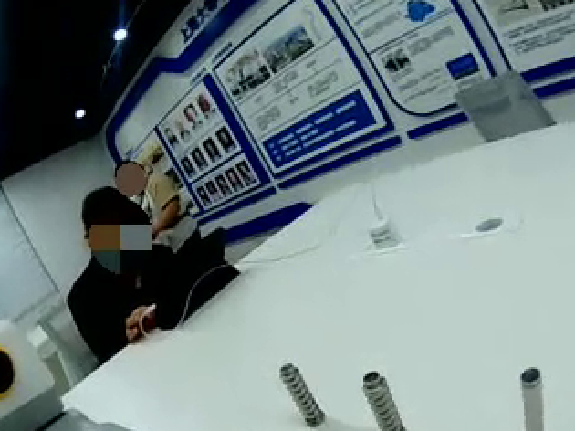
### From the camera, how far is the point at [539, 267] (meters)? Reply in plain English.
Estimated at 0.33 metres.

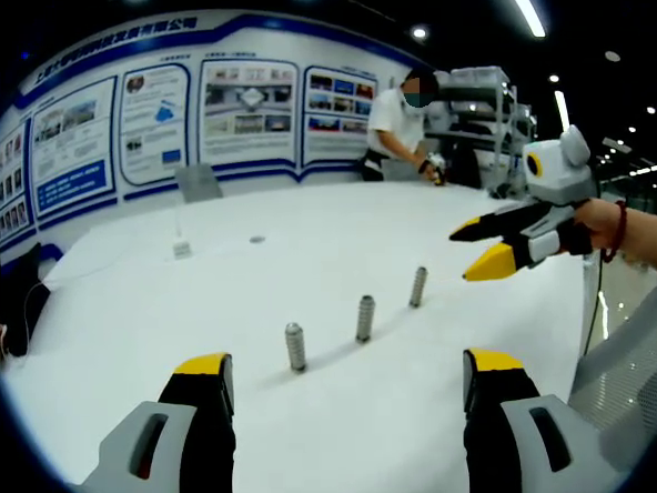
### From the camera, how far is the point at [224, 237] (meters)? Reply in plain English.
Estimated at 0.53 metres.

